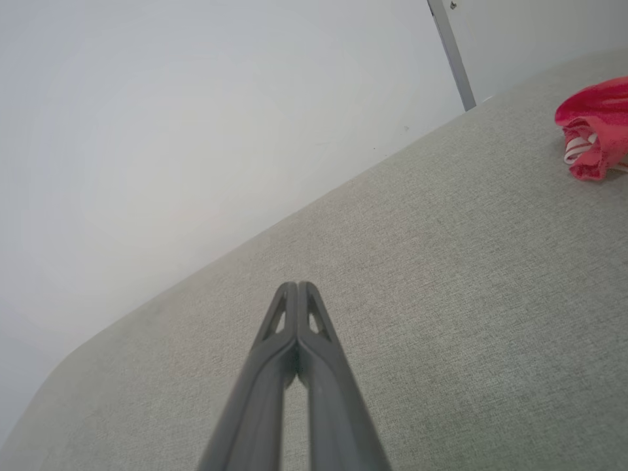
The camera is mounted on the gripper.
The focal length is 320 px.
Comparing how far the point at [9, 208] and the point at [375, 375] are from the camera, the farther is the point at [9, 208].
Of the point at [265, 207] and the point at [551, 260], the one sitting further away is the point at [265, 207].
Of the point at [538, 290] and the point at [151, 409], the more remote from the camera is the point at [151, 409].
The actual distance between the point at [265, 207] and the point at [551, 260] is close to 50.9 cm.
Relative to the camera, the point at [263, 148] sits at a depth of 58.7 cm.
